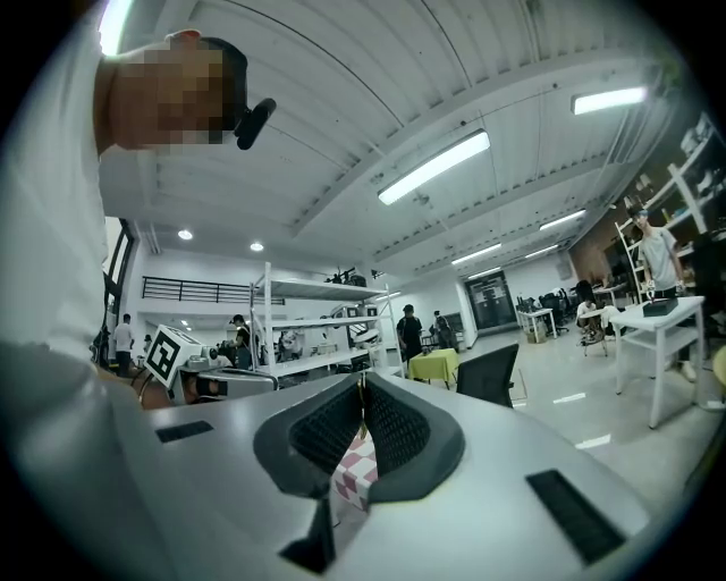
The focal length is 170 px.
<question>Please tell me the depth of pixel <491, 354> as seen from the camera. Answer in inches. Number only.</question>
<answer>33.5</answer>
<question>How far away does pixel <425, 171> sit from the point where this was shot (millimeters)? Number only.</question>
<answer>1377</answer>
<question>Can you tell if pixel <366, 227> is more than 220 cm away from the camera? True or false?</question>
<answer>True.</answer>
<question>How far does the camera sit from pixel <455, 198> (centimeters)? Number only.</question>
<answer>229.9</answer>
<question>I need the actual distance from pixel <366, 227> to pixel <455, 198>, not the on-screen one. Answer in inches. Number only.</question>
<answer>59.0</answer>
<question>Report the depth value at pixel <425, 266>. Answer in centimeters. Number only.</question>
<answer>505.0</answer>
